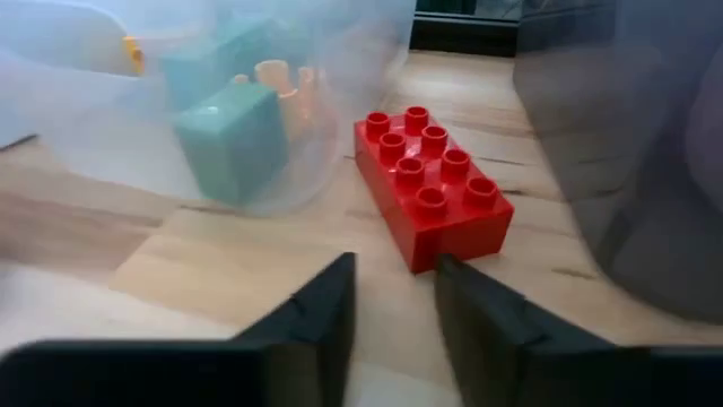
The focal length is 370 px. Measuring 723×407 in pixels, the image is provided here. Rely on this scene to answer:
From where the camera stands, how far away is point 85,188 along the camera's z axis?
13.6 cm

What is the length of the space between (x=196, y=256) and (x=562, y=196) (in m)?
0.120

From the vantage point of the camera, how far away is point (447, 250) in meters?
0.101

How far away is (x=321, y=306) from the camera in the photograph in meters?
0.071

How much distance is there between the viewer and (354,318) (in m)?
0.095

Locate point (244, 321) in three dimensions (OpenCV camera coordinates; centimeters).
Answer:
(-3.0, 3.0, 9.5)

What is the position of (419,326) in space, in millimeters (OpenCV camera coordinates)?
(14, 31, 94)

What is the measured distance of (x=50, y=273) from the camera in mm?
107

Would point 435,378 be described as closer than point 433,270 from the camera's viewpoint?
Yes

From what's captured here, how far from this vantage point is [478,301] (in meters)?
0.075

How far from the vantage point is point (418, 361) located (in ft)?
0.287

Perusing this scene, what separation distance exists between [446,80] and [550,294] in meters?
0.139

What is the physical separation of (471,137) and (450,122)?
1.4cm

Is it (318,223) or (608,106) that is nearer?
(608,106)

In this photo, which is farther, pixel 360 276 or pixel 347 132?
pixel 347 132

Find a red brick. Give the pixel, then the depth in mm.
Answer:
(435, 185), 106 mm

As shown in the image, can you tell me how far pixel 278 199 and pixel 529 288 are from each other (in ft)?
0.267

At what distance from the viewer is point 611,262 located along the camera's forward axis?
98 mm
